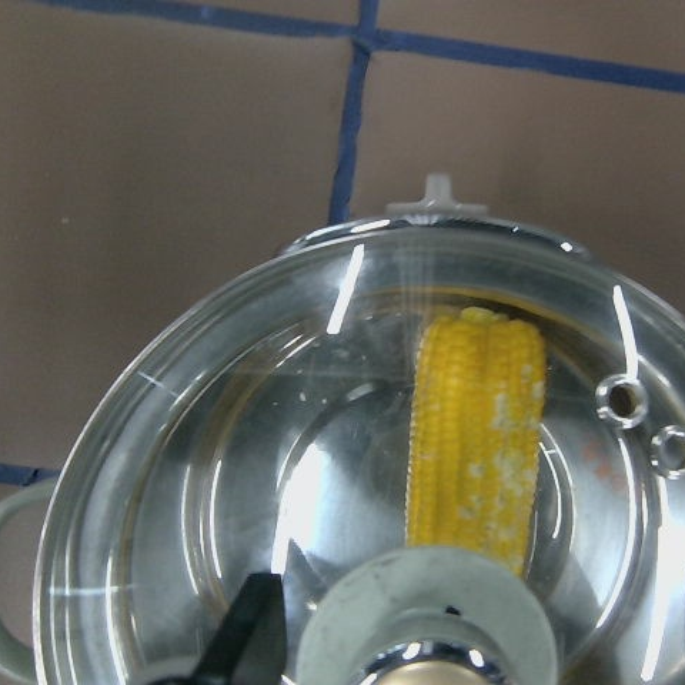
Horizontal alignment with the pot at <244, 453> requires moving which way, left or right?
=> left
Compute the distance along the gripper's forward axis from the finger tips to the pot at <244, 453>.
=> 12.4 cm
